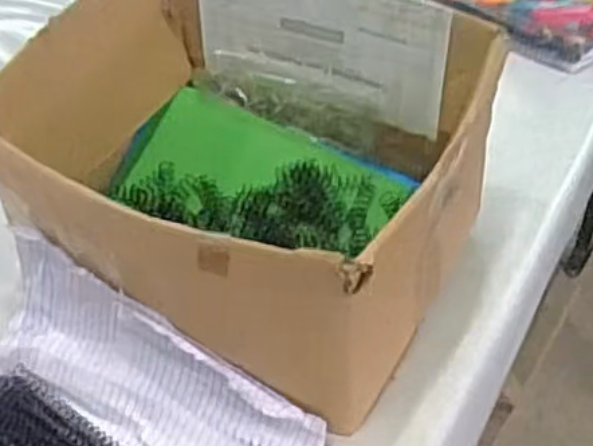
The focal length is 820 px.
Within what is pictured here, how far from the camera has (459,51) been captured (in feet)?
1.86

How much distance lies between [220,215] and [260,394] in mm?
183

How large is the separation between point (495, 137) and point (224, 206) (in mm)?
241

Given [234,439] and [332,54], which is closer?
[234,439]

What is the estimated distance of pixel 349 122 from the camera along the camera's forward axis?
25.58 inches

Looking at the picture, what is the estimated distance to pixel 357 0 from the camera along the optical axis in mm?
597

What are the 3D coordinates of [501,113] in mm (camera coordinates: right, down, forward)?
(179, -94, 740)

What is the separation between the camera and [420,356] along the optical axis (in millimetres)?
558

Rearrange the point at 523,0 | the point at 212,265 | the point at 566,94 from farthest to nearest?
the point at 523,0 > the point at 566,94 > the point at 212,265

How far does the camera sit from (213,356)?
507 millimetres

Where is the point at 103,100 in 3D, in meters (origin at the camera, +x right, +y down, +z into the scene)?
(-0.152, -0.095, 0.653)

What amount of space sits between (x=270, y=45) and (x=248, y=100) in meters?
0.05

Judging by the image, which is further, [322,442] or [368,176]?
[368,176]

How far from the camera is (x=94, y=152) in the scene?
661 mm

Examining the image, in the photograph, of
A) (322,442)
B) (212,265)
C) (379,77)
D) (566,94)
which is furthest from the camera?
(566,94)

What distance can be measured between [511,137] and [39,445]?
46.0 cm

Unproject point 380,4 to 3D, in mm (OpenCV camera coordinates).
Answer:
(58, -149, 589)

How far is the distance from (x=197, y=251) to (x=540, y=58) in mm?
498

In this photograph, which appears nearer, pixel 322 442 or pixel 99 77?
pixel 322 442

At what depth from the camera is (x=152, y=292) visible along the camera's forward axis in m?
0.50

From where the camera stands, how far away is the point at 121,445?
505mm

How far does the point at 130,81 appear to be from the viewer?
0.67 m

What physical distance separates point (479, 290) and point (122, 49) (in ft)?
1.09
